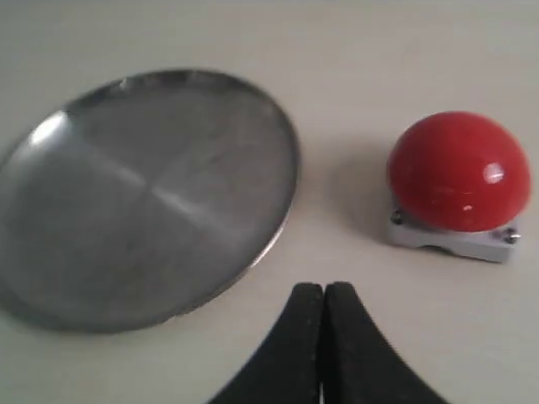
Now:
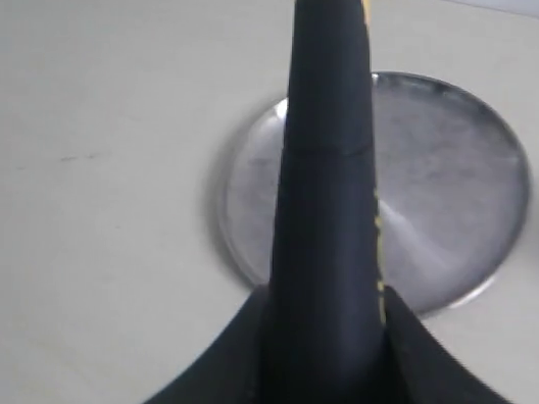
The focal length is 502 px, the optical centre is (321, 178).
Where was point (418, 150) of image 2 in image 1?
[199, 138]
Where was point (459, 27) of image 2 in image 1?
[237, 11]
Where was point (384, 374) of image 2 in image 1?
on the gripper
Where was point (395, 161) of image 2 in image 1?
[177, 154]
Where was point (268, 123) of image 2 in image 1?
[40, 145]
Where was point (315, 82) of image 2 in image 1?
moved
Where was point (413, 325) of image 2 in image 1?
on the gripper
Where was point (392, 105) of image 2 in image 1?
[171, 99]
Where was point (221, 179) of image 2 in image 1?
out of view
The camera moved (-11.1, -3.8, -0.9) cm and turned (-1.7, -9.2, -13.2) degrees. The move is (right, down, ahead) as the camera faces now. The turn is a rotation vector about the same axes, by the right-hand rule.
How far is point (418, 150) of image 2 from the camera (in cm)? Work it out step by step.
Match in image 1: (199, 138)
Lens distortion: small
Corrected for the turn = (199, 138) rotated by (1.7, 9.2, 13.2) degrees = (295, 107)
Disparity in x = 295 - 418 = -123 px
Pixels from centre = 295 - 321 = -26 px
Depth = (focal length * move right - pixels from centre * move ahead) / disparity = (502 * (-11.1) - (-26) * (-0.9)) / (-123) = (-5572.2 - 23.4) / (-123) = -5595.6 / (-123) = 45.5 cm
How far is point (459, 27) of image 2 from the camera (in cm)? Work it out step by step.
Match in image 1: (237, 11)
Lens distortion: small
Corrected for the turn = (237, 11) rotated by (1.7, 9.2, 13.2) degrees = (359, -10)
Disparity in x = 359 - 459 = -100 px
Pixels from centre = 359 - 321 = 38 px
Depth = (focal length * move right - pixels from centre * move ahead) / disparity = (502 * (-11.1) - 38 * (-0.9)) / (-100) = (-5572.2 - (-34.2)) / (-100) = -5538 / (-100) = 55.4 cm
